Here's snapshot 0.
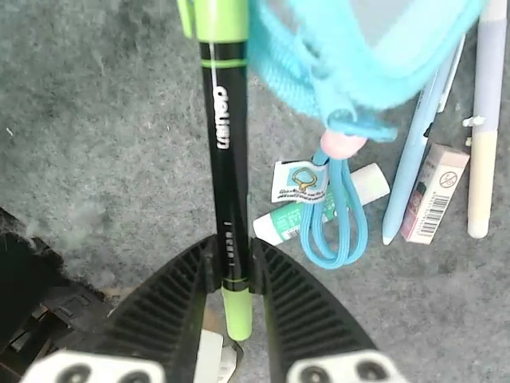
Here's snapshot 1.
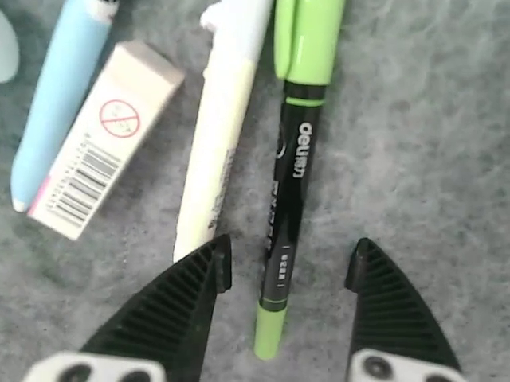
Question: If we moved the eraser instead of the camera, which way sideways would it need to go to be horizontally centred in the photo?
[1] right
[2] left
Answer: 1

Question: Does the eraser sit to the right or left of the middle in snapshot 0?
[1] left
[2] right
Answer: 2

